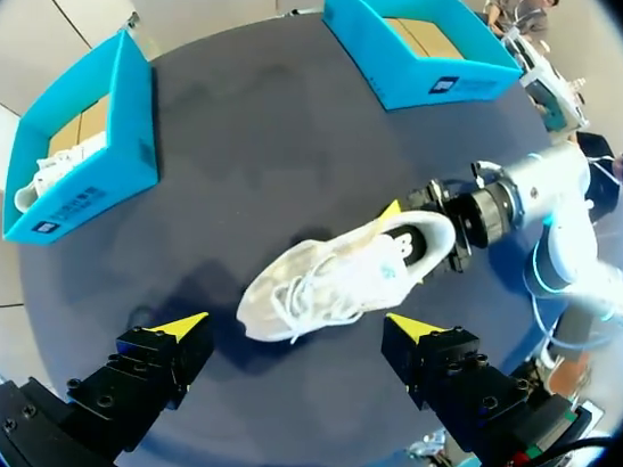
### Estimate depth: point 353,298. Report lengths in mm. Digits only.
241

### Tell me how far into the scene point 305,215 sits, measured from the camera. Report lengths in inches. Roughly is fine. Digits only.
14

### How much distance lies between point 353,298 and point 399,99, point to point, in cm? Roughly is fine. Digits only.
33

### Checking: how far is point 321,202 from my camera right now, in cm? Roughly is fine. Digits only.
35

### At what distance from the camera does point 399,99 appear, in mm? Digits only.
351

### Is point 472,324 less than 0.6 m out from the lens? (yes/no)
Yes.

